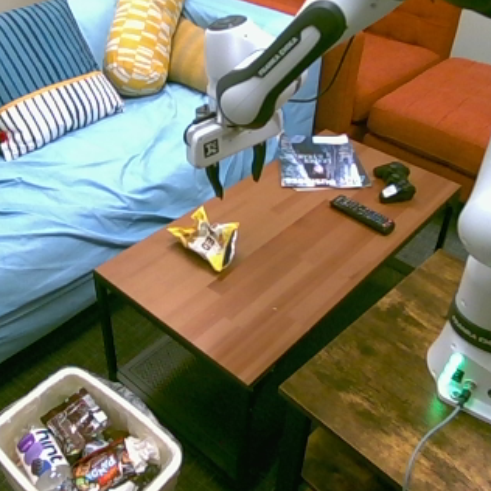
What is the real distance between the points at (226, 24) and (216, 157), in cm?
24.7
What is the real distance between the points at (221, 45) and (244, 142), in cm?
21.5
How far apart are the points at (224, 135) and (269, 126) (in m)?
0.102
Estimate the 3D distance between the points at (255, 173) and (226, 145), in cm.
12.7
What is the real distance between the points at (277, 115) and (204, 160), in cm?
16.8
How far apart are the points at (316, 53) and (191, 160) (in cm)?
35.2
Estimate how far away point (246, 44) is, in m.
0.997
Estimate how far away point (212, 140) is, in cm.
111.0
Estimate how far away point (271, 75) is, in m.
0.888
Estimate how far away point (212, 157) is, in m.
1.127
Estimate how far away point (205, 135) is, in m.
1.092
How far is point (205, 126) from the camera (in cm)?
109.7
